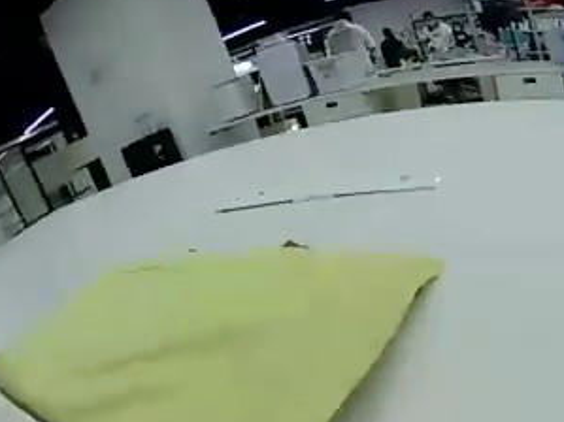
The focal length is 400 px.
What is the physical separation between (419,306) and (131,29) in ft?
9.998

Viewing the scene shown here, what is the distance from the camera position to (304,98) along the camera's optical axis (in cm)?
243.9

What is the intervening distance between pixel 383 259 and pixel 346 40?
13.966 feet

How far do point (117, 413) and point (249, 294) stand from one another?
4.93 inches

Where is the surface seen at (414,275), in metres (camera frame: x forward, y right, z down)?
(0.239, 0.083, 0.038)

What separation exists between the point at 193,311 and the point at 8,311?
41.1 centimetres

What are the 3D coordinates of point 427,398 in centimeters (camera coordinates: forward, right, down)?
(15.2, 6.6, 7.8)

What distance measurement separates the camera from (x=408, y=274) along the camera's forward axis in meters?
0.243

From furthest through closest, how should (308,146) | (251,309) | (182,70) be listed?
(182,70) → (308,146) → (251,309)

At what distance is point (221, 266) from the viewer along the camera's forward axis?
34.6cm

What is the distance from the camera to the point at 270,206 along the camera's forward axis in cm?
50.0

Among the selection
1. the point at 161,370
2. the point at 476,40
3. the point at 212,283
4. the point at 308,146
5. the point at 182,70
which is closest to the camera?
the point at 161,370

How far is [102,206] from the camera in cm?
108.7

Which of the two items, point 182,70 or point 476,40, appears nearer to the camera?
point 182,70

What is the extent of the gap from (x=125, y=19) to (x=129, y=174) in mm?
1286

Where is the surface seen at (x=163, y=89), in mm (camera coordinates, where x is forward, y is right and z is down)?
(2728, -823, -924)

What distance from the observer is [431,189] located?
0.395m

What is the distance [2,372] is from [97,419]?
0.186 metres

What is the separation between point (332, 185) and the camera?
0.499 meters

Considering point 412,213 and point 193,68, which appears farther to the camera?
point 193,68

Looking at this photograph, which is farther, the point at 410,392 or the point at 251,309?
the point at 251,309

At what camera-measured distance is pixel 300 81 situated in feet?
7.992

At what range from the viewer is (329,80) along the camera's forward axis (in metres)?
2.361
